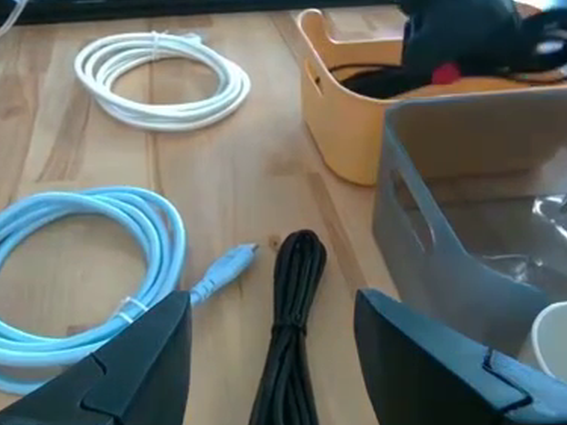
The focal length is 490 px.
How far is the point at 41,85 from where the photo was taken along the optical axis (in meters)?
0.44

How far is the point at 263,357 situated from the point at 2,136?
28.2 centimetres

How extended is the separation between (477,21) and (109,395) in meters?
0.28

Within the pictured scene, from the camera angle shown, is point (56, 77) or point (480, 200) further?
point (56, 77)

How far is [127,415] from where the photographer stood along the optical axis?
0.192 feet

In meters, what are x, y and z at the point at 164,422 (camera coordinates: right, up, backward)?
(-0.019, -0.034, -0.077)

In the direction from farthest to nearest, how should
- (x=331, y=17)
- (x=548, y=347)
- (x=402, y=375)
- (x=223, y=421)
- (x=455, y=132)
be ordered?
(x=331, y=17) → (x=455, y=132) → (x=223, y=421) → (x=548, y=347) → (x=402, y=375)

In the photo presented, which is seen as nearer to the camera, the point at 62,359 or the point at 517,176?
the point at 62,359

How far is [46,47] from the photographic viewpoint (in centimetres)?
49.0

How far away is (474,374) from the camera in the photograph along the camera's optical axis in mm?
72

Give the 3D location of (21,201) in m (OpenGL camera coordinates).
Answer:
(-0.164, 0.007, -0.295)

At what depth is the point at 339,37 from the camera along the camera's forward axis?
1.785ft

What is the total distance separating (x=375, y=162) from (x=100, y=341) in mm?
210

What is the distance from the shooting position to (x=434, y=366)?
0.257 ft

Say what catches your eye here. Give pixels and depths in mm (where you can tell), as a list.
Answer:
- blue coil [53, 291]: 275 mm
- red tag [445, 74]: 315 mm
- bundled black cable [286, 359]

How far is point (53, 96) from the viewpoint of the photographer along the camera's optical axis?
427 millimetres

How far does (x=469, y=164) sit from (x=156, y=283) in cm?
22.1

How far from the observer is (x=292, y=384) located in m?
0.23
